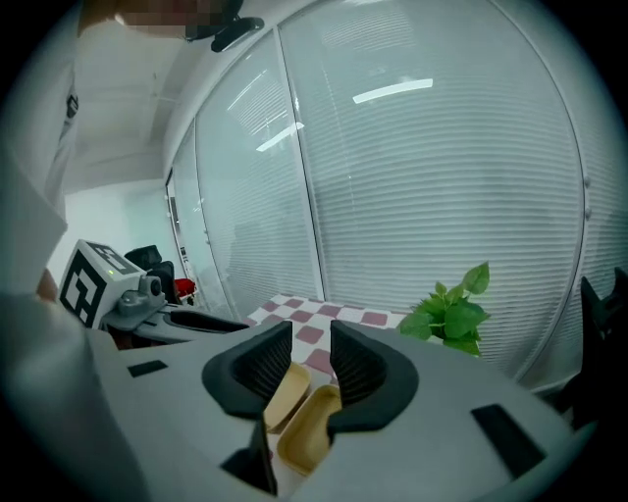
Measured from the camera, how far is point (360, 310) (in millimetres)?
508

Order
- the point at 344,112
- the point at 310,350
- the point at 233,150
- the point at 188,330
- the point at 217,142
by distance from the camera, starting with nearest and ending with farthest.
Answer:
the point at 188,330 → the point at 310,350 → the point at 344,112 → the point at 233,150 → the point at 217,142

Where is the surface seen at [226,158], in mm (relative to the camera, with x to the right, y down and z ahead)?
(-558, -572, 773)

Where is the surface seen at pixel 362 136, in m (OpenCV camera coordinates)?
(0.156, -0.364, 0.403)

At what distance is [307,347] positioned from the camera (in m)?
0.381

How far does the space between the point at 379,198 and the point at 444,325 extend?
0.381 meters

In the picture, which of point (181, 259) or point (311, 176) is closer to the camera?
point (311, 176)

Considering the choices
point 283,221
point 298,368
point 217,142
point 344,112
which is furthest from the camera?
point 217,142

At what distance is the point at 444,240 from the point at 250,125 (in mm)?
994

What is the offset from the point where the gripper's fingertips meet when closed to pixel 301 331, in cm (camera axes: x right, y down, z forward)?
(-3.5, 22.3, 34.5)

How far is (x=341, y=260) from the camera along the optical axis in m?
0.563

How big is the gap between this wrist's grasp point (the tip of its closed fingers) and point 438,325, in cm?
25.9

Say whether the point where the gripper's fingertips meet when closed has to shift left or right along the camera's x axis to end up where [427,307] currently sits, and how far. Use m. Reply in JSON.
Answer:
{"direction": "right", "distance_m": 0.251}

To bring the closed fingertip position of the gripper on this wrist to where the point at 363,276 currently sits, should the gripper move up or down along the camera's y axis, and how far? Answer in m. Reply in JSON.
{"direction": "down", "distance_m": 0.053}

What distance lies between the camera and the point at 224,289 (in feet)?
4.048

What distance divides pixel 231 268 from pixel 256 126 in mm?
948

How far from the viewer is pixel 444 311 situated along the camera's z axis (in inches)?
8.88

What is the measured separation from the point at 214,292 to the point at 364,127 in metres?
1.855

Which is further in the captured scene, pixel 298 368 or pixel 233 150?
pixel 233 150

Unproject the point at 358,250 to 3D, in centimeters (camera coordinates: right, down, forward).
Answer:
(15.8, 0.7, 51.9)

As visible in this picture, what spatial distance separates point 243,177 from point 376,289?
2.785ft

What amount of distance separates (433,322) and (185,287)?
237.5cm

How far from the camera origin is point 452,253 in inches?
13.83

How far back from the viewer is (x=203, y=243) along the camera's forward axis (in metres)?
1.235

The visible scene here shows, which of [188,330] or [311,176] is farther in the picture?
[311,176]

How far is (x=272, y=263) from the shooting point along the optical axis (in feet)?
2.536

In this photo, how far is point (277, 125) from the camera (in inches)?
21.31
